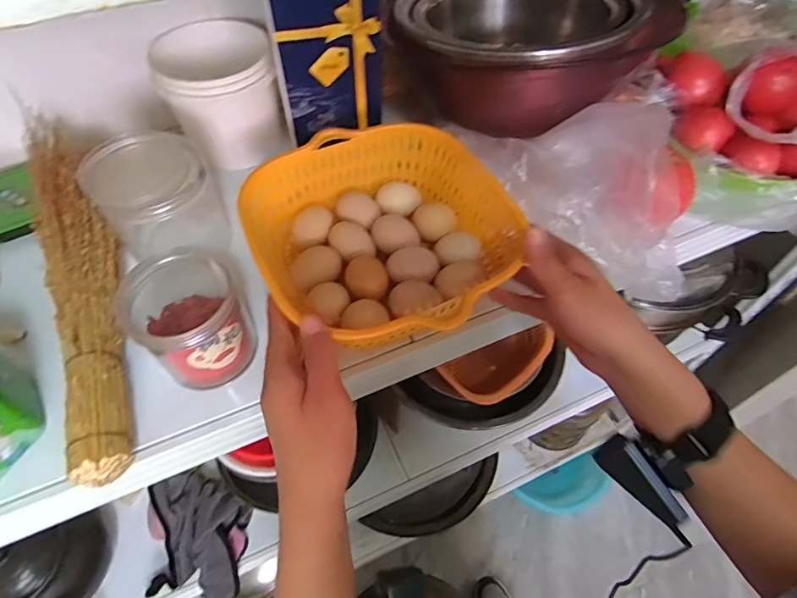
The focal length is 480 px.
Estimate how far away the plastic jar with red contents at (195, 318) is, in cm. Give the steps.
Opposite edges: (117, 314), (251, 315)
Actual span across the line of sight ≈ 10.9 cm
Span in the image = sqrt((251 - 117)^2 + (315 - 314)^2) = 134 px
Depth = focal length * actual span / span in the image = 480 * 10.9 / 134 = 39.0 cm
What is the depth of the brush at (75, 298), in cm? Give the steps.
Opposite edges: (57, 122), (101, 485)
Actual span across the line of sight ≈ 33.0 cm
Span in the image = sqrt((101 - 57)^2 + (485 - 122)^2) = 366 px
Depth = focal length * actual span / span in the image = 480 * 33.0 / 366 = 43.3 cm
